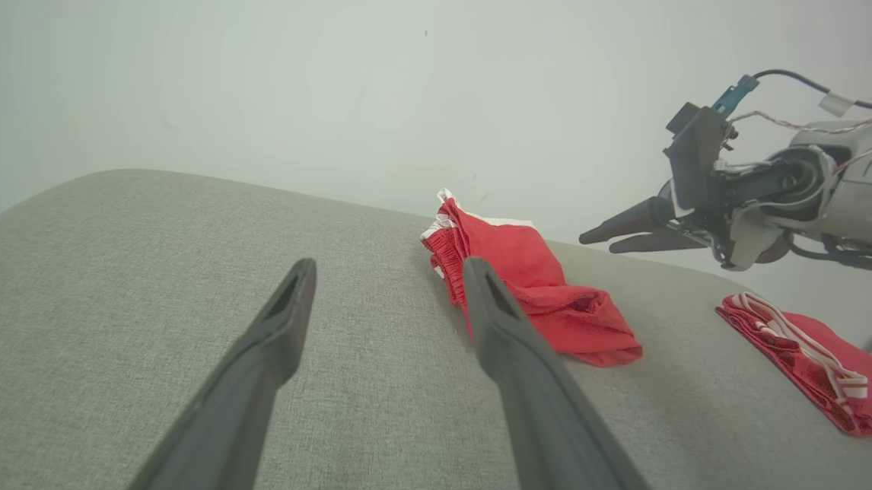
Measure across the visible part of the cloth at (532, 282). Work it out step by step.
Real size ≈ 18.6 cm
Edge pixels: (421, 235), (625, 321)
Apparent size = √((625 − 421)² + (321 − 235)²) = 221 px
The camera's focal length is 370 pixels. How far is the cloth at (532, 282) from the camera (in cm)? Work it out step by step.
Depth = focal length × real size / apparent size = 370 × 18.6 / 221 = 31.1 cm
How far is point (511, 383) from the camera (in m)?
0.075
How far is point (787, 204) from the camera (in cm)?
22.2
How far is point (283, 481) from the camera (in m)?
0.188
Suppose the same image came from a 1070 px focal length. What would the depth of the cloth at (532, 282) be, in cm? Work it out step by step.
Depth = focal length × real size / apparent size = 1070 × 18.6 / 221 = 90.1 cm
